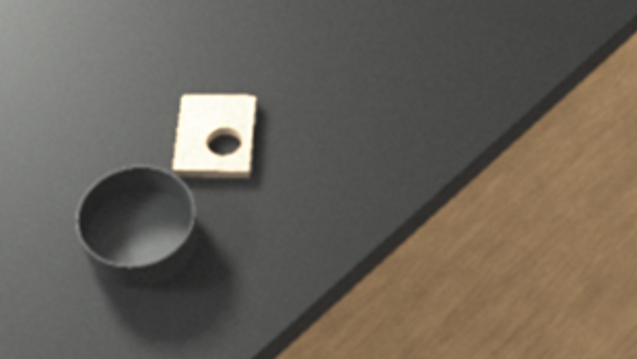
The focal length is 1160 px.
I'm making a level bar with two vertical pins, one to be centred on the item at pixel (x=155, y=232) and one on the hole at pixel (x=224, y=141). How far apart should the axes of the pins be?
Around 11.0 cm

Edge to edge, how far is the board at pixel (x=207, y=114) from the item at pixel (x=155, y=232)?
Around 1.8 cm

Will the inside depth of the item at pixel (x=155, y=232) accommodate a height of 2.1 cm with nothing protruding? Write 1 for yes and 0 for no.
1

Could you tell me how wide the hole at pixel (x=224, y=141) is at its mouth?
Around 3.2 cm

